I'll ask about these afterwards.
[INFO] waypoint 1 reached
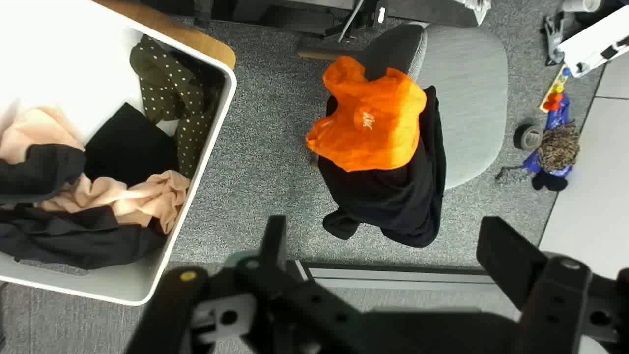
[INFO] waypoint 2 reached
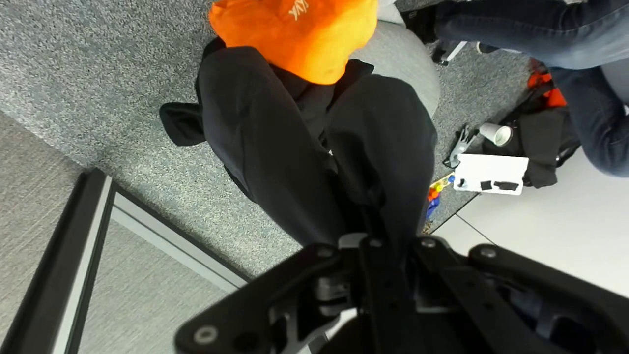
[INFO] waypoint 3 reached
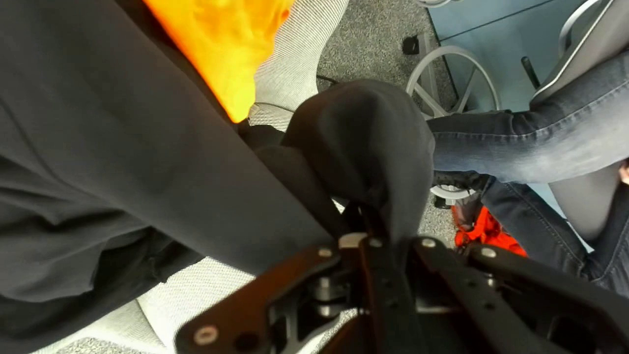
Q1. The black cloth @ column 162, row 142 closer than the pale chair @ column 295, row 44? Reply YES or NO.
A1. YES.

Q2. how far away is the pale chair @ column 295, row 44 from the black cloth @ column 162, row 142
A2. 302 mm.

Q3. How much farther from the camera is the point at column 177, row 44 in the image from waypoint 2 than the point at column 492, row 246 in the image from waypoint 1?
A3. 959 mm.

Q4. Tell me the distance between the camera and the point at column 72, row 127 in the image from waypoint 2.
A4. 1104 mm.

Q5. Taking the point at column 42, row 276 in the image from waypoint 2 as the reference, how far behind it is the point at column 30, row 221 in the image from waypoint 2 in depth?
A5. 418 mm.

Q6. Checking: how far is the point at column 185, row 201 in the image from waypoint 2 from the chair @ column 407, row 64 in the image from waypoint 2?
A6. 922 mm.

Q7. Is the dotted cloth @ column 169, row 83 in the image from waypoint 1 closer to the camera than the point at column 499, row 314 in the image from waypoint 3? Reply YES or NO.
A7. NO.

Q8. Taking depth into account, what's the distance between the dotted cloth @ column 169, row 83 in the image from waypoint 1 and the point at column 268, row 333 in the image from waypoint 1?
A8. 525 mm.

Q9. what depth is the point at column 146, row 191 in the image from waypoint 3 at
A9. 136 mm.

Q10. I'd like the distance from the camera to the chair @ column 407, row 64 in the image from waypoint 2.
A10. 877 mm.

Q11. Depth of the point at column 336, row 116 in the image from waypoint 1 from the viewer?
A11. 724 mm.

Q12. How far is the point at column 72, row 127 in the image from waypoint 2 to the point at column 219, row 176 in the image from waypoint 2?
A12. 480 mm.

